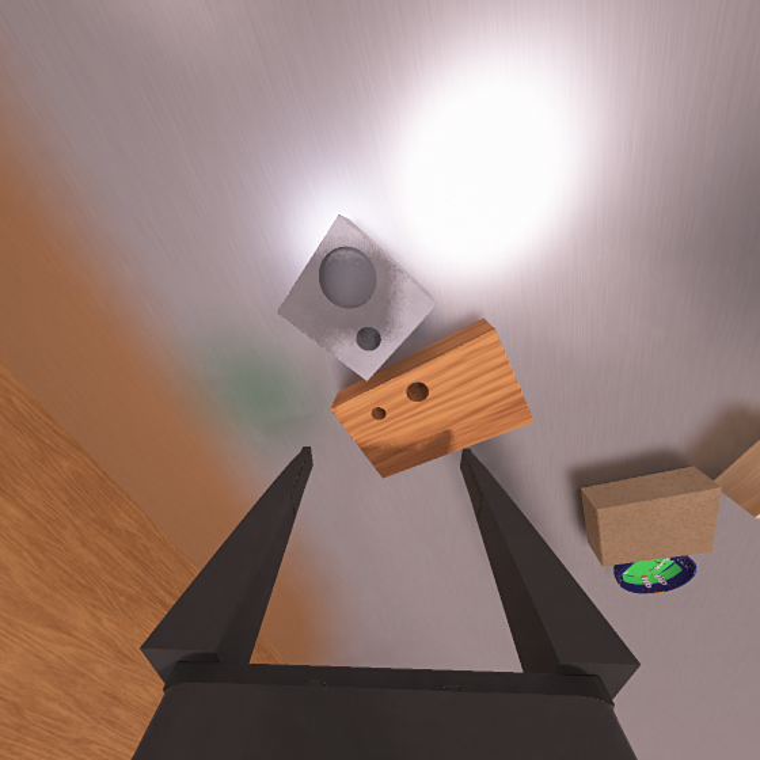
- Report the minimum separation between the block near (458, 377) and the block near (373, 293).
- About 0.8 cm.
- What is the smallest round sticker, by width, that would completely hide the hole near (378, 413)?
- About 1.0 cm.
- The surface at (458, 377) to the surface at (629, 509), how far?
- About 17.9 cm.
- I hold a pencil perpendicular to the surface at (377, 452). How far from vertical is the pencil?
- About 0 deg.
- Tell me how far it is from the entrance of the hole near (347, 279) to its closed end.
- About 1.0 cm.
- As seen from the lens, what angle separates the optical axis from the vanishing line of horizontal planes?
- About 63 deg.
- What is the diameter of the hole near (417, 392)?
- About 1.5 cm.
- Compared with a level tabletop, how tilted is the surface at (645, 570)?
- About 2 deg.
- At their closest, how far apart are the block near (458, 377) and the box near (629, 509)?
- About 10.5 cm.
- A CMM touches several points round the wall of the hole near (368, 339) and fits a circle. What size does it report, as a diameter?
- About 1.5 cm.
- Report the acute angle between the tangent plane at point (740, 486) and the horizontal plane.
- About 90 deg.
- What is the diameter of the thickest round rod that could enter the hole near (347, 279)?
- About 3.1 cm.
